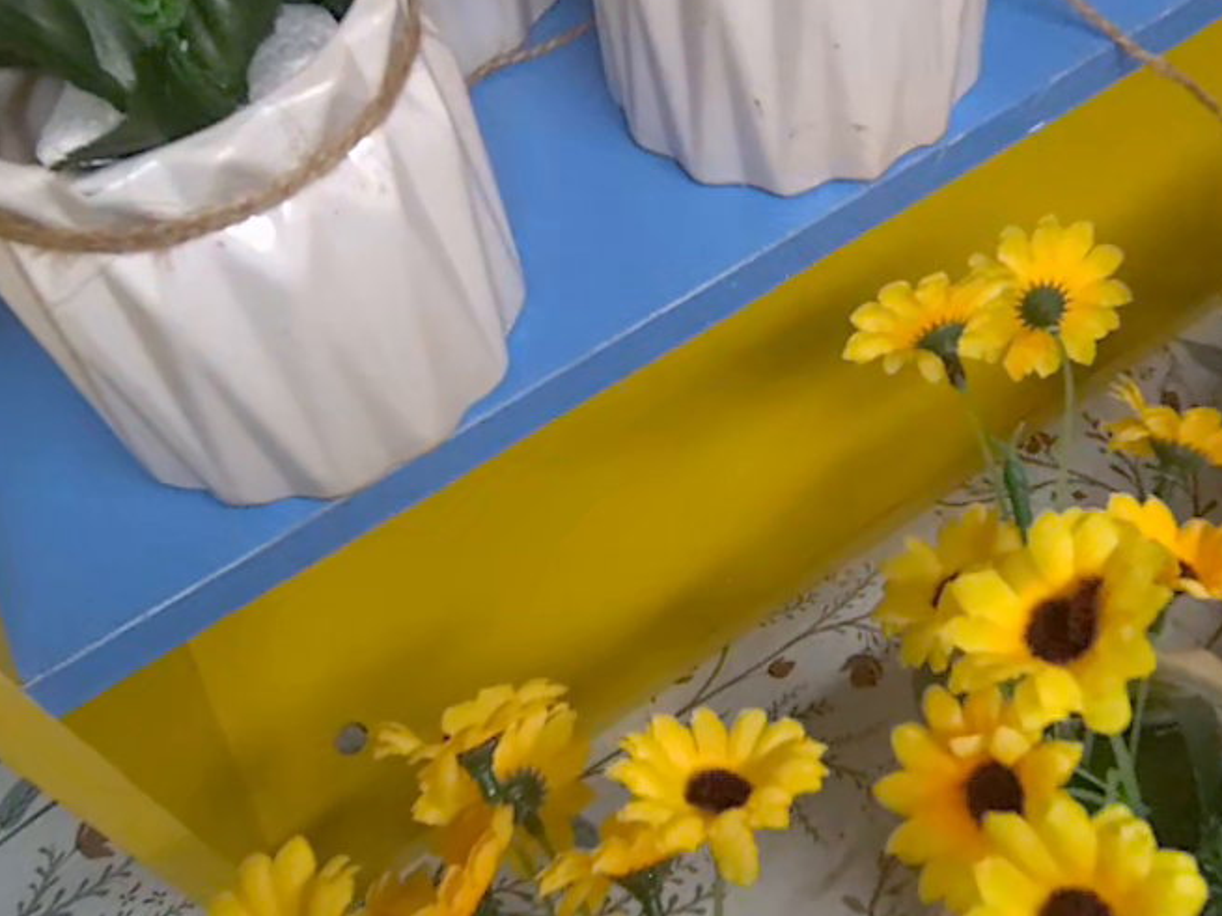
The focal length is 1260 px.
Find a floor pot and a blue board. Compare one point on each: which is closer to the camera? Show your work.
Floor pot: pixel (273, 288), depth ≈ 20.4 cm
Blue board: pixel (124, 558), depth ≈ 24.4 cm
Comparison: 20.4 < 24.4
Closer: floor pot
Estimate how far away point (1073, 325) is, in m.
0.305
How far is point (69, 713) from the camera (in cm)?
24.4
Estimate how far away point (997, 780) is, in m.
0.217
